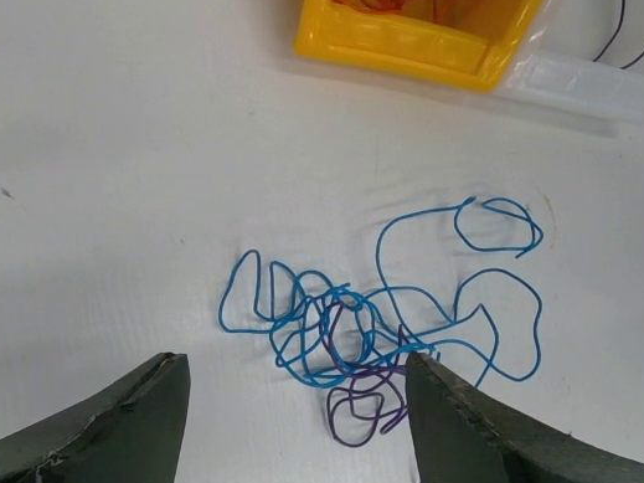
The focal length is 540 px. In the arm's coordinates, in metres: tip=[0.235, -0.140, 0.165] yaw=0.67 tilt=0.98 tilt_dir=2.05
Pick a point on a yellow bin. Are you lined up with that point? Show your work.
Yellow bin: at (453, 45)
Where the gripper would land if lowered vertically: (222, 353)
Offset right in the picture ≈ 0.117 m
Offset up in the picture ≈ 0.167 m
Picture right, in the arm's axes = (cos(yaw), sin(yaw)) = (cos(0.67), sin(0.67)) = (0.784, 0.621)
Picture up, in the arm's axes = (-sin(yaw), cos(yaw)) = (-0.621, 0.784)
Move = offset right × picture right + offset up × picture up = 0.117 × (0.784, 0.621) + 0.167 × (-0.621, 0.784) = (-0.012, 0.204) m
Goal = tip + move = (0.235, -0.140) + (-0.012, 0.204) = (0.223, 0.064) m
Distance to move = √((-0.012)² + 0.204²) = 0.204 m
Lined up (within 0.02 m)? 0.204 ≥ 0.02, so no
